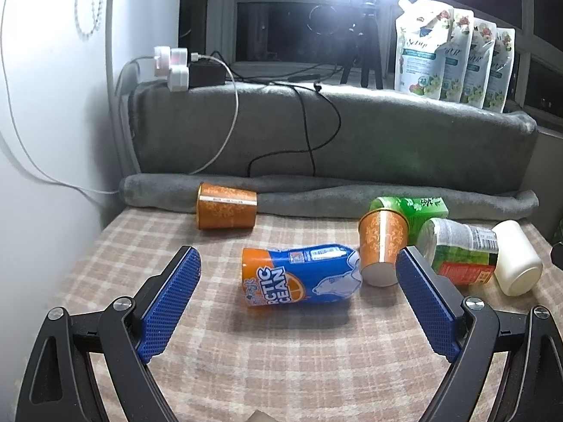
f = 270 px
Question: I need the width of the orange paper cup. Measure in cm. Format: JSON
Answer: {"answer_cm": 6.0}

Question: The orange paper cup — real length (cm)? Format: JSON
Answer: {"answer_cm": 8.5}

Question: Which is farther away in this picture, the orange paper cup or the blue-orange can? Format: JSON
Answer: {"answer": "orange paper cup"}

